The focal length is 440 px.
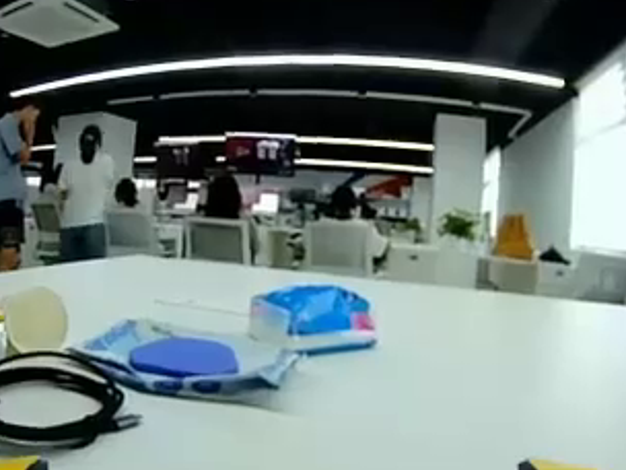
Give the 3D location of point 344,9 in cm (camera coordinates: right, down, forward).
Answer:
(31.4, -196.3, 341.7)

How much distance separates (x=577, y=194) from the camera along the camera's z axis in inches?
132.45

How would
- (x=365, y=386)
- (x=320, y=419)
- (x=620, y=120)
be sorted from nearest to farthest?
(x=320, y=419) < (x=365, y=386) < (x=620, y=120)

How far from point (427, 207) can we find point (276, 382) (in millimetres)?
4992

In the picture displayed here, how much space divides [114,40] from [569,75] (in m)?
4.606

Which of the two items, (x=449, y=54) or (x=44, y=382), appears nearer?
(x=44, y=382)

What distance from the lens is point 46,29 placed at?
10.045ft

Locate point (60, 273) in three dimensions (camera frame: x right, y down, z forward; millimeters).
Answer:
(-608, 83, 923)

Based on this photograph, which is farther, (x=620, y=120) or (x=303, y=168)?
(x=303, y=168)

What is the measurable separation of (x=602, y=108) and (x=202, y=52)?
3.825 meters

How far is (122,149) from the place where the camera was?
4.896 meters

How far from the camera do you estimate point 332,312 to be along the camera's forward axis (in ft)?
1.821

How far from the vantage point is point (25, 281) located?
76.9cm

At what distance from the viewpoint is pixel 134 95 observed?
477.0 cm

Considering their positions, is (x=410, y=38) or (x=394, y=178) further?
(x=394, y=178)

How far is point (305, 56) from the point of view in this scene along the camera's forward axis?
4.057 meters

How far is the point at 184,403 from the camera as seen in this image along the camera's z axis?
0.323 meters

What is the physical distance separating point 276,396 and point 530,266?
3.154 m

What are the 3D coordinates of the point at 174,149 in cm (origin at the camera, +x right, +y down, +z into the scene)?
(-160.9, -102.8, 486.7)

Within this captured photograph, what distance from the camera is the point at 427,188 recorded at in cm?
512.7

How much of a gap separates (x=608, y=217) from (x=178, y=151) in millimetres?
4445

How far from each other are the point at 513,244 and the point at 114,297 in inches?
134.37

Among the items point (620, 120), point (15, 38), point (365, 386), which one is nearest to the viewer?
point (365, 386)
